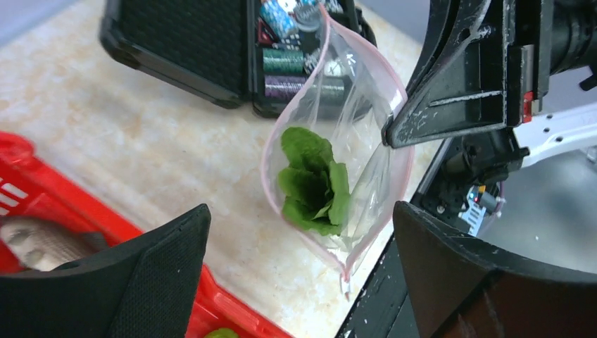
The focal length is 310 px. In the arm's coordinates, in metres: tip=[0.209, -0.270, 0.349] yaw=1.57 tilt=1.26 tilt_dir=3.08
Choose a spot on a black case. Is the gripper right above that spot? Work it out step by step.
Black case: pixel (154, 31)
Spot straight below the gripper: (261, 264)
Error right in the image ≈ -0.167 m
Error up in the image ≈ 0.280 m
Image right, in the arm's axes = (cos(yaw), sin(yaw)) = (cos(1.57), sin(1.57)) = (0.001, 1.000)
Image up, in the arm's axes = (-sin(yaw), cos(yaw)) = (-1.000, 0.001)
Move = error right * image right + error up * image up = -0.167 * (0.001, 1.000) + 0.280 * (-1.000, 0.001) = (-0.280, -0.167) m
Goal = tip + move = (0.209, -0.270) + (-0.280, -0.167) = (-0.071, -0.437) m
Distance to move = sqrt((-0.280)^2 + (-0.167)^2) = 0.326 m
Lined up (within 0.02 m)? 0.326 >= 0.02, so no
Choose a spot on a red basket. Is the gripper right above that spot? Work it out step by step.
Red basket: pixel (224, 310)
Spot straight below the gripper: (261, 264)
Error right in the image ≈ -0.038 m
Error up in the image ≈ -0.051 m
Image right, in the arm's axes = (cos(yaw), sin(yaw)) = (cos(1.57), sin(1.57)) = (0.001, 1.000)
Image up, in the arm's axes = (-sin(yaw), cos(yaw)) = (-1.000, 0.001)
Move = error right * image right + error up * image up = -0.038 * (0.001, 1.000) + (-0.051) * (-1.000, 0.001) = (0.051, -0.038) m
Goal = tip + move = (0.209, -0.270) + (0.051, -0.038) = (0.260, -0.308) m
Distance to move = sqrt(0.051^2 + (-0.038)^2) = 0.064 m
Lined up (within 0.02 m)? 0.064 >= 0.02, so no
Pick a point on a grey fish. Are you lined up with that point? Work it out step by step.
Grey fish: pixel (42, 243)
Spot straight below the gripper: (261, 264)
Error right in the image ≈ -0.270 m
Error up in the image ≈ 0.013 m
Image right, in the arm's axes = (cos(yaw), sin(yaw)) = (cos(1.57), sin(1.57)) = (0.001, 1.000)
Image up, in the arm's axes = (-sin(yaw), cos(yaw)) = (-1.000, 0.001)
Move = error right * image right + error up * image up = -0.270 * (0.001, 1.000) + 0.013 * (-1.000, 0.001) = (-0.013, -0.270) m
Goal = tip + move = (0.209, -0.270) + (-0.013, -0.270) = (0.196, -0.540) m
Distance to move = sqrt((-0.013)^2 + (-0.270)^2) = 0.270 m
Lined up (within 0.02 m)? 0.270 >= 0.02, so no
